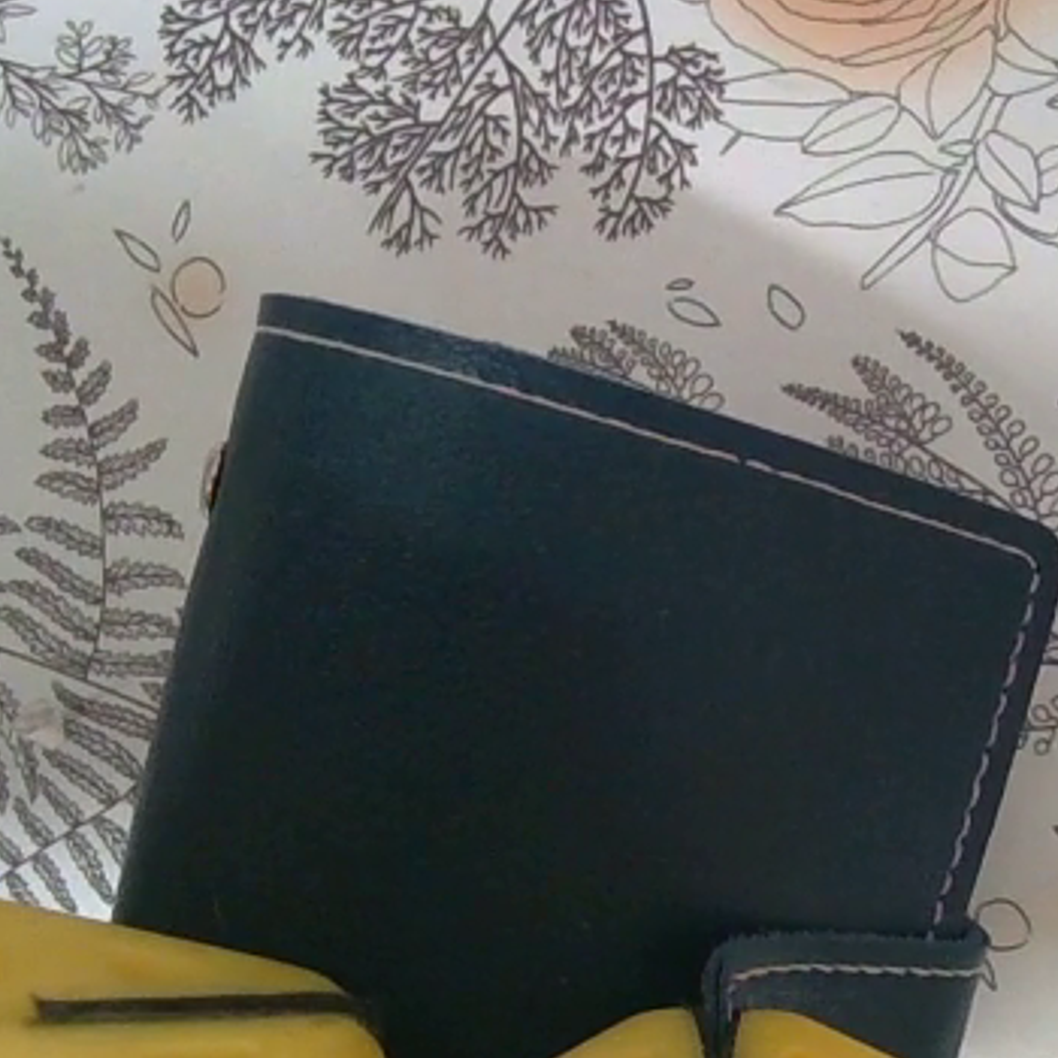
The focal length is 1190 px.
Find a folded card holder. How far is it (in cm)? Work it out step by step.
Pixel: (542, 690)
Edges: (172, 669), (981, 863)
Span in pixels = sqrt((981 - 172)^2 + (863 - 669)^2) = 832 px
True span: about 7.4 cm
Depth = focal length * true span / span in pixels = 1190 * 7.4 / 832 = 10.6 cm
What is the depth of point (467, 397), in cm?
9.4
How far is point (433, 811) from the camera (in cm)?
9.6
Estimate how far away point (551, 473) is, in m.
0.095
